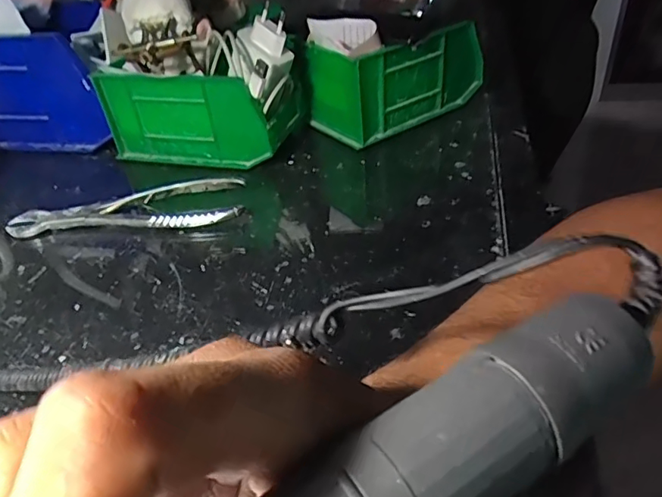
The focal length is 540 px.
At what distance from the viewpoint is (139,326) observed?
0.350 metres

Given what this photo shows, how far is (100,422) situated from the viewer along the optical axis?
0.250 ft

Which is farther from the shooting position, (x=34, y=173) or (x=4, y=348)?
(x=34, y=173)

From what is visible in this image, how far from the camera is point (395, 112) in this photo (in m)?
0.523

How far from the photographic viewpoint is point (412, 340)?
1.064 ft

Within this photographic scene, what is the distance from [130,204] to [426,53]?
30.2 centimetres

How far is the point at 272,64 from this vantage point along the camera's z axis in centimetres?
48.3

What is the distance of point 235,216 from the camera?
17.00 inches

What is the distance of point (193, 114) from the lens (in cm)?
48.4

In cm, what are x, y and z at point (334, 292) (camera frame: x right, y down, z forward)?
(0.2, 2.9, 35.8)

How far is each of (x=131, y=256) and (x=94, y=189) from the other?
0.125m

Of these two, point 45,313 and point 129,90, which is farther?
point 129,90

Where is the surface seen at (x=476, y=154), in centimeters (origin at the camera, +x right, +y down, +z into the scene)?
(13.3, -8.6, 49.4)

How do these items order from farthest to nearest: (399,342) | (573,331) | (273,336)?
(399,342)
(273,336)
(573,331)

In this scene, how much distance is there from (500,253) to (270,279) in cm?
16.3

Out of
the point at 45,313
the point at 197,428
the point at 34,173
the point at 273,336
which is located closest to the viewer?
the point at 197,428

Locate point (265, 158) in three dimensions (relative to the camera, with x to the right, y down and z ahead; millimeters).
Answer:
(-59, -80, 483)

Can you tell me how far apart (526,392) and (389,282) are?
255mm

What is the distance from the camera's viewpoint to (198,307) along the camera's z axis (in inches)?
14.15

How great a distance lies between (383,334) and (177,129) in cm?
29.5

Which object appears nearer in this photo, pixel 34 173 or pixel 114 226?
pixel 114 226

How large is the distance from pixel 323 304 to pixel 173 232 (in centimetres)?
15.0

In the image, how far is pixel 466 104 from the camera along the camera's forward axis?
0.561 metres
